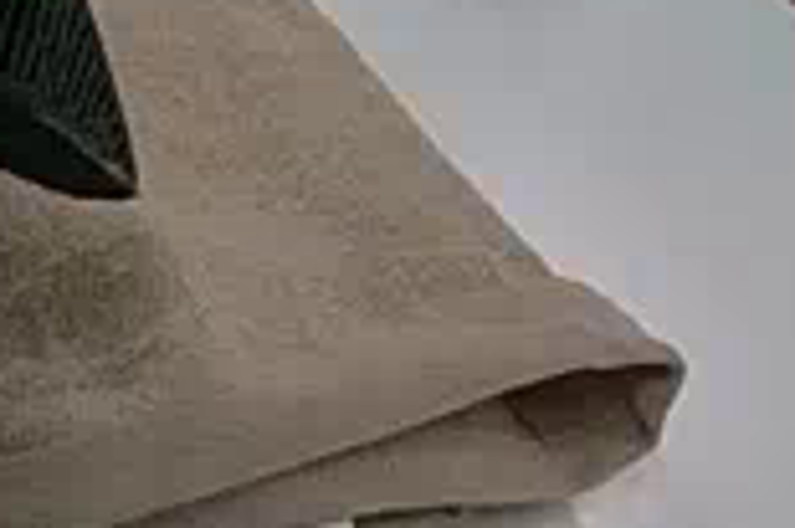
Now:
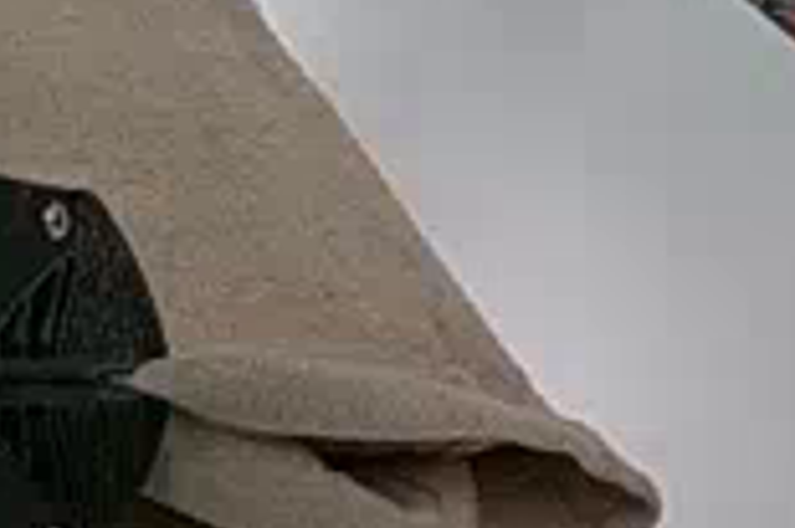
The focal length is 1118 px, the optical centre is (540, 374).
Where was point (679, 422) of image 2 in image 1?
[699, 343]
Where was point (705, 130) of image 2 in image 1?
[703, 82]
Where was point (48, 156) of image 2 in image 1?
hidden
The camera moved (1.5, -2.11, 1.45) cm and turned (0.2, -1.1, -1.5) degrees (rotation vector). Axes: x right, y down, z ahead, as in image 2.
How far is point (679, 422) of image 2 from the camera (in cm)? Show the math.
In image 1: (699, 343)
Lens distortion: small
Corrected for the turn = (699, 343) rotated by (-0.2, 1.1, 1.5) degrees = (722, 351)
Disparity in y = 351 - 422 = -71 px
Pixels from centre = 351 - 374 = -23 px
Depth = (focal length × move down - pixels from centre × move ahead) / disparity = (1118 × (-2.11) - (-23) × 1.45) / (-71) = (-2358.98 - (-33.35)) / (-71) = -2325.63 / (-71) = 32.8 cm
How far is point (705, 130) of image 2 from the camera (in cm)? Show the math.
In image 1: (703, 82)
Lens distortion: small
Corrected for the turn = (703, 82) rotated by (-0.2, 1.1, 1.5) degrees = (732, 90)
Disparity in y = 90 - 130 = -40 px
Pixels from centre = 90 - 374 = -284 px
Depth = (focal length × move down - pixels from centre × move ahead) / disparity = (1118 × (-2.11) - (-284) × 1.45) / (-40) = (-2358.98 - (-411.8)) / (-40) = -1947.18 / (-40) = 48.7 cm
